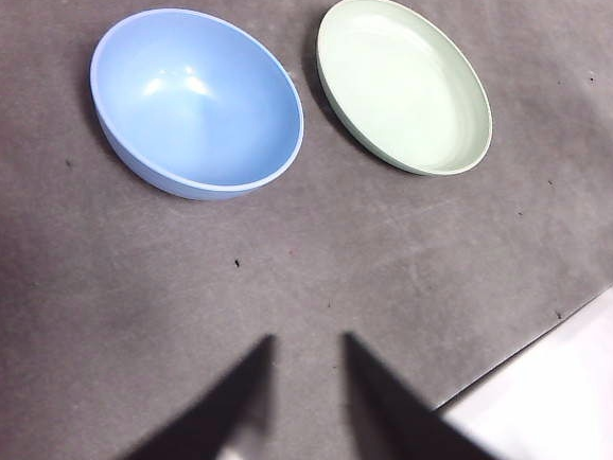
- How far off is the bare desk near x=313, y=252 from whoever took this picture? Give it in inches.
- 14.3 inches
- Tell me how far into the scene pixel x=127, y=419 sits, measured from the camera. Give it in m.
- 0.267 metres
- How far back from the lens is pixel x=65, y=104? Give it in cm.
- 32.3 centimetres
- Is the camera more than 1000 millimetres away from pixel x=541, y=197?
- nope
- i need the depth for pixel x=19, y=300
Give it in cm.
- 26.6 centimetres
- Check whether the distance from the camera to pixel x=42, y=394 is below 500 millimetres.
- yep
